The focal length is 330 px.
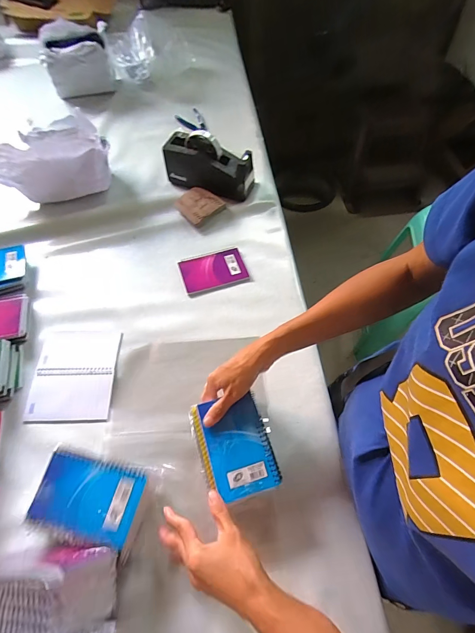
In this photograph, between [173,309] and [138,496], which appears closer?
[138,496]

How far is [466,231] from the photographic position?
0.265m

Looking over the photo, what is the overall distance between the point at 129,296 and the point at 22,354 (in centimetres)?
20.8

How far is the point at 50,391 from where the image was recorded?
21.62 inches

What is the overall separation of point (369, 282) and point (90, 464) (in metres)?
0.429

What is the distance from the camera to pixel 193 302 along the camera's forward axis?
648 millimetres

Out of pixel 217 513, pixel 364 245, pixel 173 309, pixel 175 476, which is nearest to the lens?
pixel 217 513

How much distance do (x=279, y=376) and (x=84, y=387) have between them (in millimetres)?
329

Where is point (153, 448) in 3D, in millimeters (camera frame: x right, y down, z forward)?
(-129, 202, 506)

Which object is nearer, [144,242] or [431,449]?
[431,449]

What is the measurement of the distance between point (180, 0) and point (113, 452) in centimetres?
179.3

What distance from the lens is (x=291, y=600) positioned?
313 mm

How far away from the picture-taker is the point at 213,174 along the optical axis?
2.535 feet

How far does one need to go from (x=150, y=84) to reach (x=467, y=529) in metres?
1.315

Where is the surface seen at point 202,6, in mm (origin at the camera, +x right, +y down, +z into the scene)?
(-156, -1366, 1464)

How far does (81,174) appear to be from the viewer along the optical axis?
0.755 metres

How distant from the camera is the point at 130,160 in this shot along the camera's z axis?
877mm

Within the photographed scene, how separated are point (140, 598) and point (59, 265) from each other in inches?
23.59

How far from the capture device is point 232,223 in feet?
2.473

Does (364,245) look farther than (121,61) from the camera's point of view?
Yes

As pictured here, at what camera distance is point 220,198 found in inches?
30.92

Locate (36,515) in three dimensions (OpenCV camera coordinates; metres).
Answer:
(-0.251, 0.249, 0.416)

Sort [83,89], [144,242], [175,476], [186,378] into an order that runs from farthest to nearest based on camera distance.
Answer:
[83,89]
[144,242]
[186,378]
[175,476]
